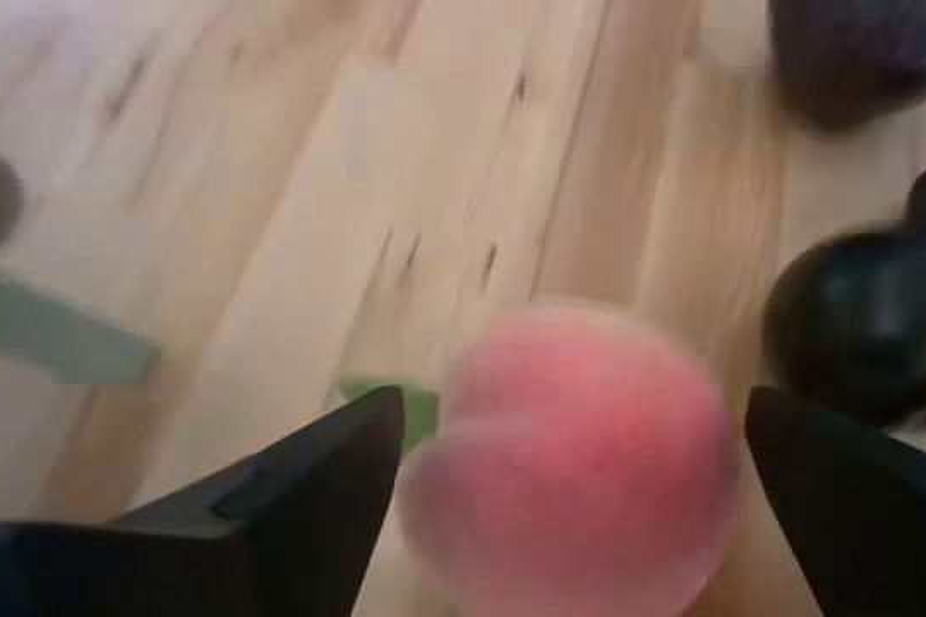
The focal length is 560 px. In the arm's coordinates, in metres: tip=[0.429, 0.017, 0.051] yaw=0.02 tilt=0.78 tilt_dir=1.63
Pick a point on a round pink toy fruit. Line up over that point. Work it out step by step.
Round pink toy fruit: at (573, 455)
Going straight down, the gripper lands at: (586, 411)
Offset right in the picture ≈ -0.003 m
Offset up in the picture ≈ -0.010 m
Picture right, in the arm's axes = (cos(yaw), sin(yaw)) = (cos(0.02), sin(0.02)) = (1.000, 0.020)
Picture up, in the arm's axes = (-sin(yaw), cos(yaw)) = (-0.020, 1.000)
Move = offset right * picture right + offset up * picture up = -0.003 * (1.000, 0.020) + (-0.010) * (-0.020, 1.000) = (-0.003, -0.010) m
New position = tip + move = (0.429, 0.017) + (-0.003, -0.010) = (0.426, 0.007) m
Distance to move = sqrt((-0.003)^2 + (-0.010)^2) = 0.010 m
Lined up before moving (within 0.02 m)? 0.010 < 0.02, so yes
